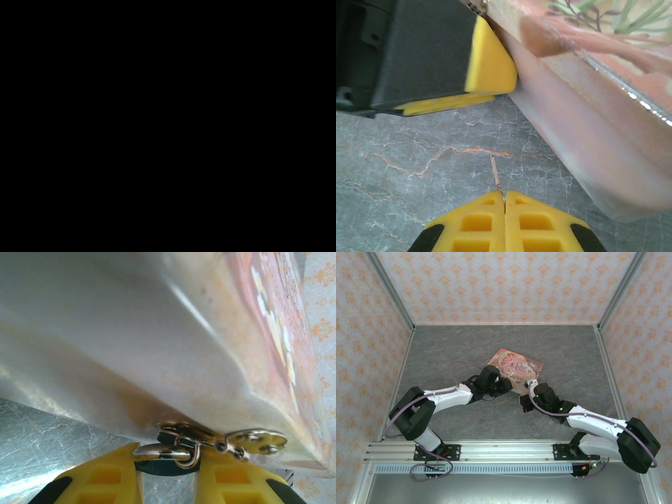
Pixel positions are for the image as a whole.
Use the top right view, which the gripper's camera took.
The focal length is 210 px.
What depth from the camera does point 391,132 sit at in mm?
270

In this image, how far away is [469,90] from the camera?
3.53 inches

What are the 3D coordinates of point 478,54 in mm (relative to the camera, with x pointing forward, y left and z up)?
(91, 12, 31)

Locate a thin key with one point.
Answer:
[496, 174]

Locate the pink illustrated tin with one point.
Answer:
(587, 121)

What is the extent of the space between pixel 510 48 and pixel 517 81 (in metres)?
0.024

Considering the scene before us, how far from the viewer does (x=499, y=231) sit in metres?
0.061

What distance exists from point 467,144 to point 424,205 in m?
0.076

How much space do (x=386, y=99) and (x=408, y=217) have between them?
0.591ft

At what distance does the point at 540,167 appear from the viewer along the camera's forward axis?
183 mm

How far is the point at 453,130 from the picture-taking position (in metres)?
0.234

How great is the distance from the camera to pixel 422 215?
20.6 centimetres

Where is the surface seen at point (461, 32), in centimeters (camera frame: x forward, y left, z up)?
(8.8, 1.9, 3.9)

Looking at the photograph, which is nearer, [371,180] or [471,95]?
[471,95]

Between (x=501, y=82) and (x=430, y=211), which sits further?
(x=430, y=211)

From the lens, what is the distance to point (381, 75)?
0.078 meters

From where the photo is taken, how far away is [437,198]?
0.208 meters

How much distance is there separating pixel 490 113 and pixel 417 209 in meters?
0.126

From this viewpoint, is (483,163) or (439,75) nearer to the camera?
(439,75)
